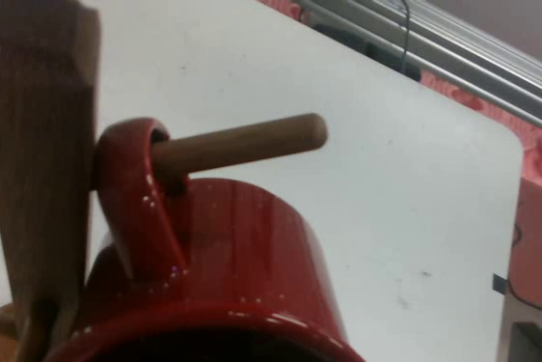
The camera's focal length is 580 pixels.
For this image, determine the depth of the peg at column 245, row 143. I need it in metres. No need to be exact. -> The peg at column 245, row 143 has a depth from the camera of 0.14 m.
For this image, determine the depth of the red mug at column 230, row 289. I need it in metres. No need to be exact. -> The red mug at column 230, row 289 has a depth from the camera of 0.14 m.
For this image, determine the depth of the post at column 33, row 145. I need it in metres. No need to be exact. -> The post at column 33, row 145 has a depth from the camera of 0.13 m.
